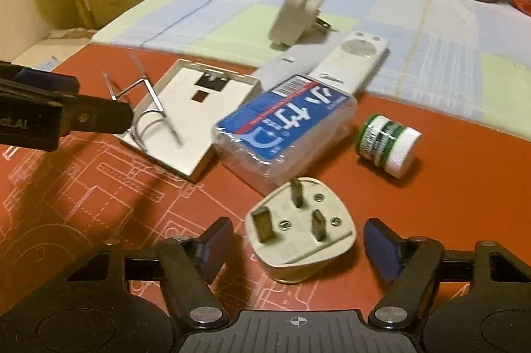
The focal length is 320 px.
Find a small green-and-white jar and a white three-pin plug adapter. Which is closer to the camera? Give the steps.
Small green-and-white jar: at (388, 143), depth ≈ 17.8 cm
White three-pin plug adapter: at (301, 229), depth ≈ 14.8 cm
Depths: 14.8 < 17.8
Closer: white three-pin plug adapter
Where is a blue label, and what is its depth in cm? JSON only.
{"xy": [286, 128], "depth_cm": 18.2}
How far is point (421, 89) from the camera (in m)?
0.250
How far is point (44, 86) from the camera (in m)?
0.174
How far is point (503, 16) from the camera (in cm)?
38.5
